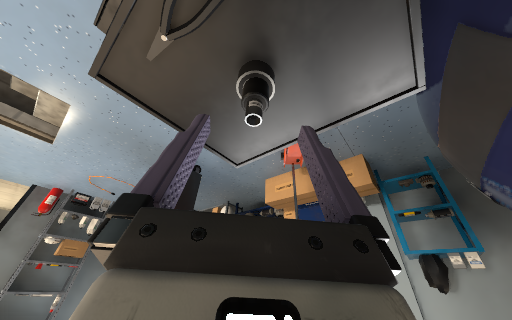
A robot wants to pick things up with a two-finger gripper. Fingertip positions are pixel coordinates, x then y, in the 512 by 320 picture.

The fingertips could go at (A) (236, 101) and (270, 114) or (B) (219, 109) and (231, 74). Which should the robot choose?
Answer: A

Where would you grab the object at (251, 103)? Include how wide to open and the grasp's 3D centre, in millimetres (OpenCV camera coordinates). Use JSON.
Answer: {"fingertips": [[236, 104], [273, 106]], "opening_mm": 62, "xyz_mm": [-2, -89, 298]}

